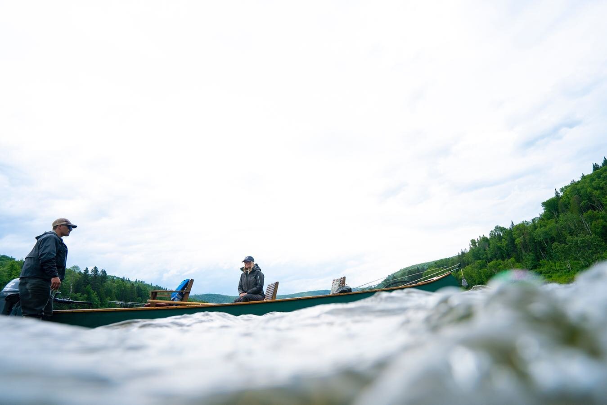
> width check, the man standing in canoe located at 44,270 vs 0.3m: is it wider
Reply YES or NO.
YES.
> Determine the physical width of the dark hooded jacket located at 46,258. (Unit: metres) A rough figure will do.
I'd estimate 0.5m.
